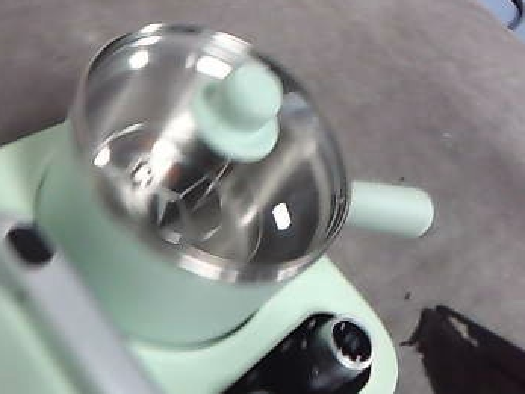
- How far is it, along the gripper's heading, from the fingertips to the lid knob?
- About 0.216 m.
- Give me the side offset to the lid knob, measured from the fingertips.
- Right by 0.028 m.
